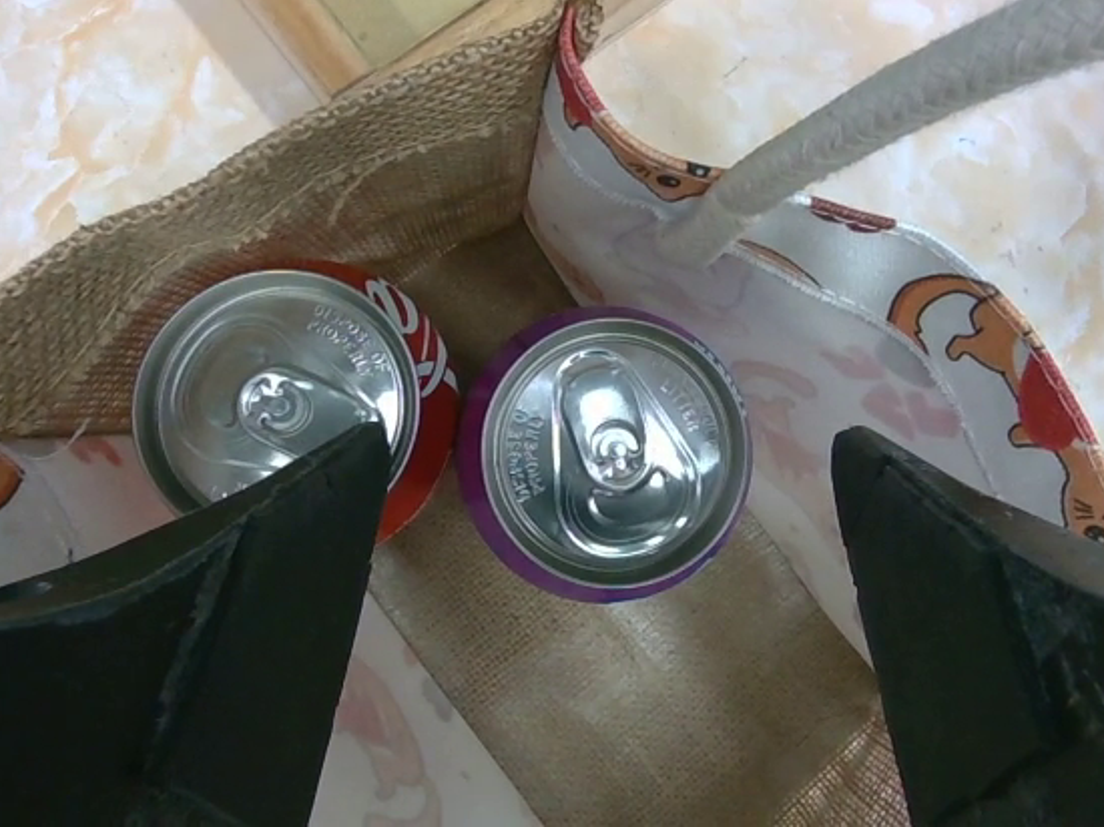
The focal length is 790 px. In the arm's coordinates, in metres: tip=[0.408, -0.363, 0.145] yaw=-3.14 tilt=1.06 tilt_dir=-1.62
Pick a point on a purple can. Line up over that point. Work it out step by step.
Purple can: at (603, 440)
Going straight down, the gripper lands at: (607, 450)
Gap right in the image ≈ -0.001 m
Gap up in the image ≈ 0.002 m
Image right, in the arm's axes = (cos(yaw), sin(yaw)) = (cos(-3.14), sin(-3.14)) = (-1.000, -0.002)
Image up, in the arm's axes = (-sin(yaw), cos(yaw)) = (0.002, -1.000)
Move = gap right · image right + gap up · image up = -0.001 · (-1.000, -0.002) + 0.002 · (0.002, -1.000) = (0.001, -0.002) m
New position = tip + move = (0.408, -0.363) + (0.001, -0.002) = (0.409, -0.365) m
Distance to move = √(0.001² + (-0.002)²) = 0.002 m
Lined up before moving (within 0.02 m)? 0.002 < 0.02, so yes
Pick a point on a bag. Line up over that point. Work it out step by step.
Bag: at (713, 701)
Going straight down, the gripper lands at: (607, 450)
Gap right in the image ≈ 0.045 m
Gap up in the image ≈ -0.077 m
Image right, in the arm's axes = (cos(yaw), sin(yaw)) = (cos(-3.14), sin(-3.14)) = (-1.000, -0.002)
Image up, in the arm's axes = (-sin(yaw), cos(yaw)) = (0.002, -1.000)
Move = gap right · image right + gap up · image up = 0.045 · (-1.000, -0.002) + (-0.077) · (0.002, -1.000) = (-0.045, 0.077) m
New position = tip + move = (0.408, -0.363) + (-0.045, 0.077) = (0.363, -0.286) m
Distance to move = √((-0.045)² + 0.077²) = 0.089 m
Lined up before moving (within 0.02 m)? 0.089 ≥ 0.02, so no
